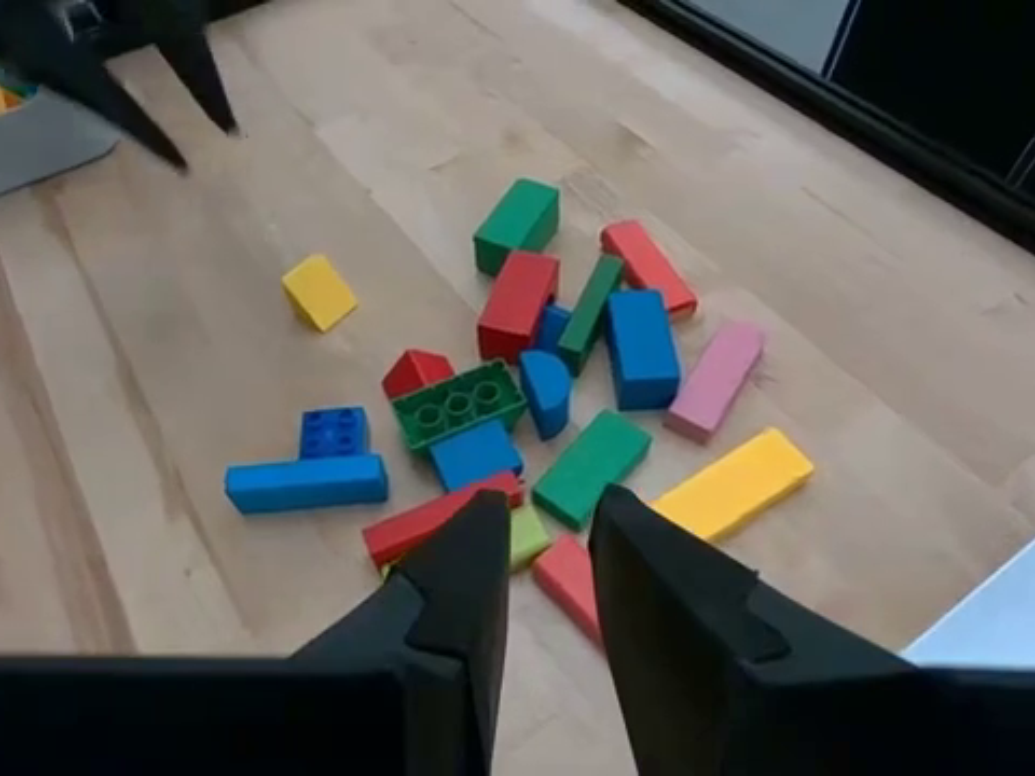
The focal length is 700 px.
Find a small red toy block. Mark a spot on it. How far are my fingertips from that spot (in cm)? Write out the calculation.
Where the fingertips would meet: pixel (559, 508), depth ≈ 10.9 cm
Small red toy block: pixel (423, 367), depth ≈ 37.7 cm
Forward = object depth - fingertip depth = 37.7 - 10.9 = 26.8 cm
Right of the fingertips ≈ -4.7 cm
Down from the fingertips ≈ -3.1 cm
Distance = sqrt(forward^2 + right^2 + down^2) = sqrt(26.8^2 + (-4.7)^2 + (-3.1)^2) = 27.4 cm
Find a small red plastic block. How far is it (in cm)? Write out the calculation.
Location: (527, 279)
Opposite edges: (491, 296), (540, 317)
Span in the image = sqrt((540 - 491)^2 + (317 - 296)^2) = 53 px
Real span ≈ 3.1 cm
Distance from the camera = focal length * real span / span in the image = 700 * 3.1 / 53 = 40.9 cm
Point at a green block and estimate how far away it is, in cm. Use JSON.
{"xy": [609, 449], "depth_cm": 34.8}
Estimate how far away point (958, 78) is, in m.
1.386
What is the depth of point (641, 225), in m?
0.457
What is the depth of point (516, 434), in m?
0.370
